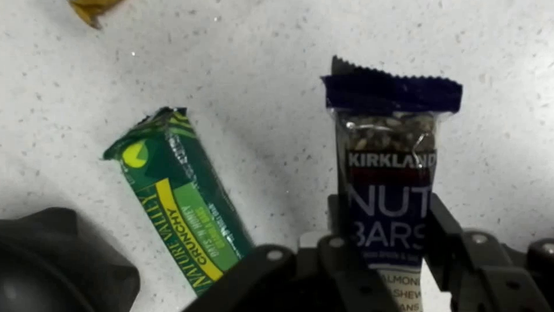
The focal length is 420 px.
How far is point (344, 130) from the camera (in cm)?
14.0
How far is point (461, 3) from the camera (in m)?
0.19
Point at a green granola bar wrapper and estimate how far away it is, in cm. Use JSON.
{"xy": [159, 154], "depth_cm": 21.0}
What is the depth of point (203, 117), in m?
0.23
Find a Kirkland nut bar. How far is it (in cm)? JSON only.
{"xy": [386, 107], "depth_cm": 13.5}
